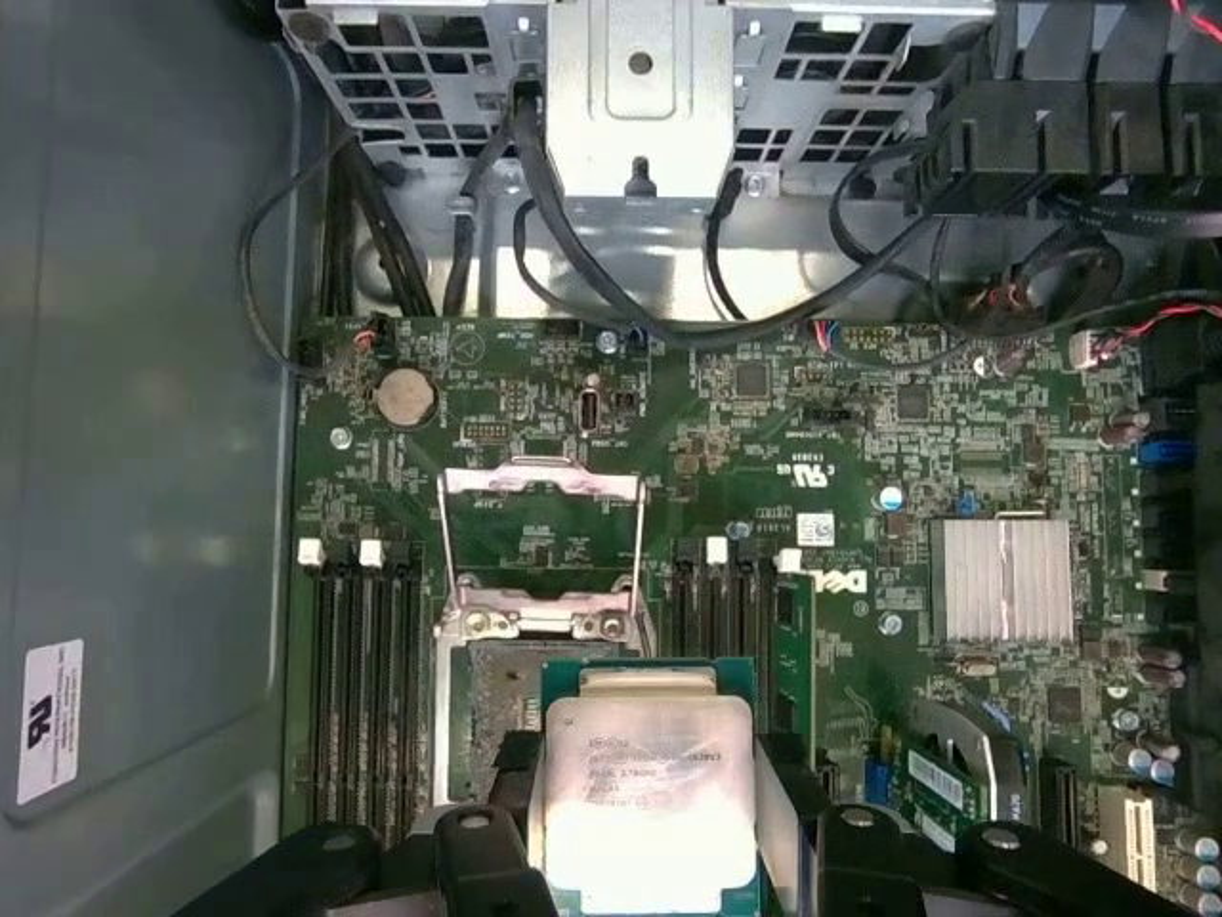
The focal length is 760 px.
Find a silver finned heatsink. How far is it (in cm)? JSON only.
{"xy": [1003, 574], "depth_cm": 25.5}
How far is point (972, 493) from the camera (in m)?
0.268
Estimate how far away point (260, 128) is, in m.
0.243
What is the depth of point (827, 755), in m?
0.261
